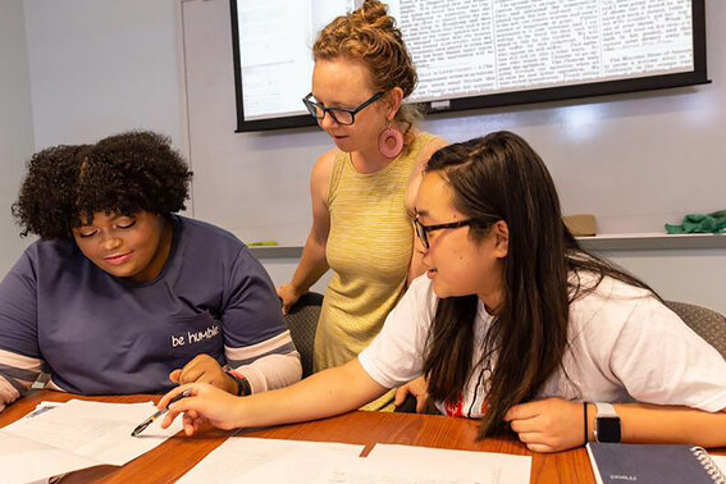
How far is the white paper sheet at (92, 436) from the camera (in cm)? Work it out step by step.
Edges: (3, 428), (172, 436)
Actual span: about 26.3 cm
Span in pixels = sqrt((172 - 3)^2 + (436 - 428)^2) = 169 px
Focal length: about 600 px
Distance from the camera = focal length * actual span / span in pixels = 600 * 26.3 / 169 = 93.4 cm
